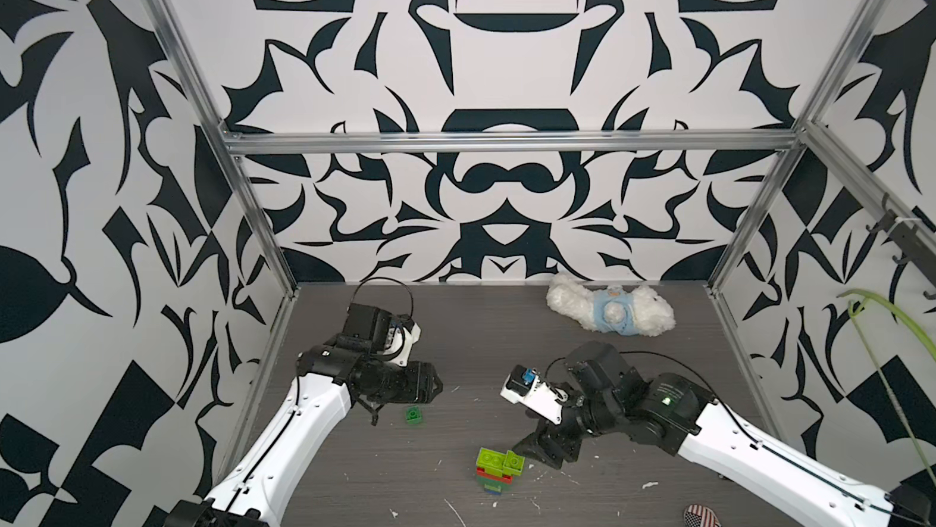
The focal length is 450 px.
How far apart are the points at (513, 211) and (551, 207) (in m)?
0.093
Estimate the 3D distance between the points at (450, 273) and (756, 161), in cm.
77.2
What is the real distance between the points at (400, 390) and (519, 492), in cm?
34.1
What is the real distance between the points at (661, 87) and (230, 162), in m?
0.897
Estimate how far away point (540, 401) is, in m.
0.625
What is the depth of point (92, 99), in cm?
69.4
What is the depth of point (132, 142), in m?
0.719
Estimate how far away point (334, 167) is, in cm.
100.3
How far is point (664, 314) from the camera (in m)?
1.051
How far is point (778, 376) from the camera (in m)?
1.038
